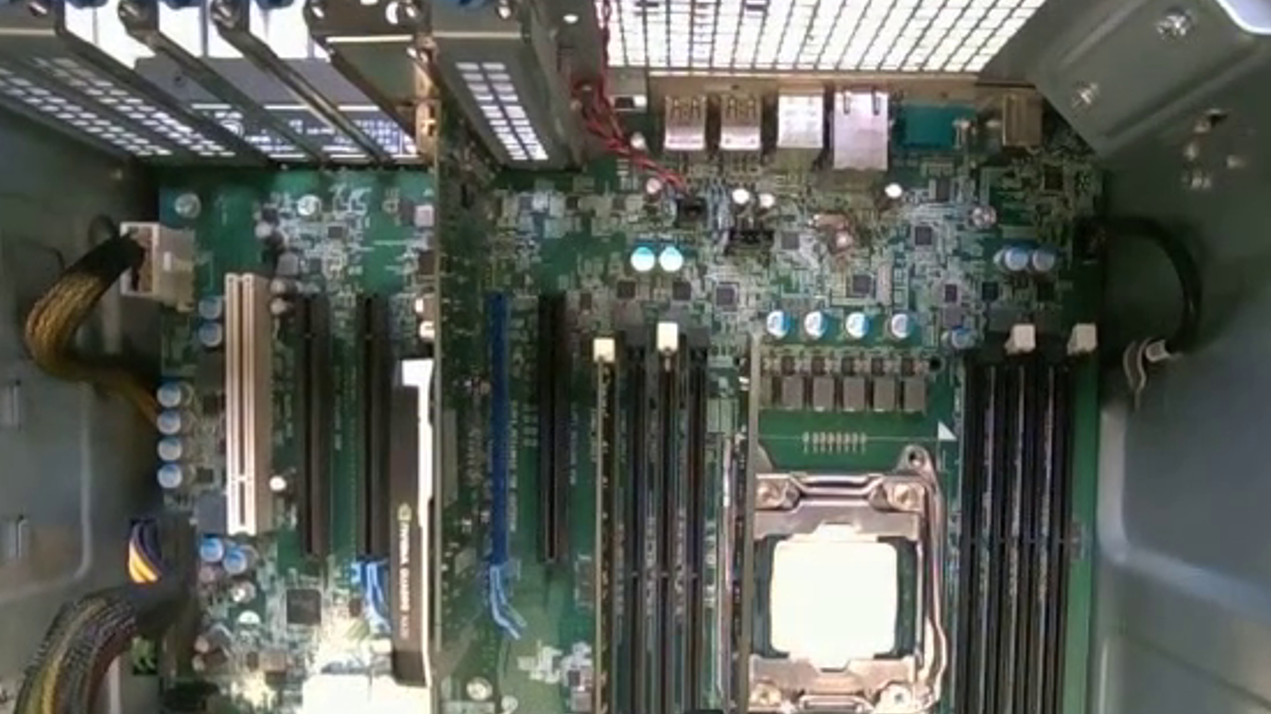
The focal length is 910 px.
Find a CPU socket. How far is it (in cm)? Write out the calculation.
Position in the image: (846, 629)
Edge pixels: (848, 474), (848, 712)
Apparent size = 712 - 474 = 238 px
Physical size ≈ 8.2 cm
Depth = focal length × physical size / apparent size = 910 × 8.2 / 238 = 31.4 cm
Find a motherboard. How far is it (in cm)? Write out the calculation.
Position in the image: (551, 463)
Edge pixels: (195, 535), (1090, 489)
Apparent size = √((1090 - 195)² + (535 - 489)²) = 896 px
Physical size ≈ 30.8 cm
Depth = focal length × physical size / apparent size = 910 × 30.8 / 896 = 31.3 cm
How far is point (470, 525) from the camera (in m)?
0.27
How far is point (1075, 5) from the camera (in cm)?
21.3
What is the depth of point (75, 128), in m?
0.26
